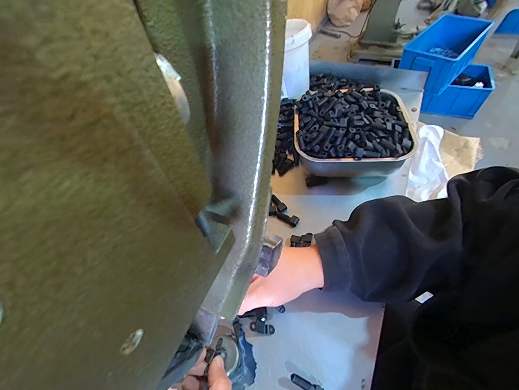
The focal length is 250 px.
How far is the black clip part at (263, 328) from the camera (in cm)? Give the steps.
Edge pixels: (249, 324), (274, 332)
Physical size ≈ 3.1 cm
Apparent size = sqrt((274 - 249)^2 + (332 - 324)^2) = 26 px
Distance = focal length * physical size / apparent size = 250 * 3.1 / 26 = 29.8 cm
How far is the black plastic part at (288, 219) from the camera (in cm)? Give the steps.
Edge pixels: (276, 213), (296, 225)
Physical size ≈ 3.6 cm
Apparent size = sqrt((296 - 276)^2 + (225 - 213)^2) = 23 px
Distance = focal length * physical size / apparent size = 250 * 3.6 / 23 = 39.1 cm
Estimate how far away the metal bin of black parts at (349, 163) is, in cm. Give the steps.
Edge pixels: (294, 134), (417, 134)
Physical size ≈ 20.9 cm
Apparent size = 417 - 294 = 123 px
Distance = focal length * physical size / apparent size = 250 * 20.9 / 123 = 42.5 cm
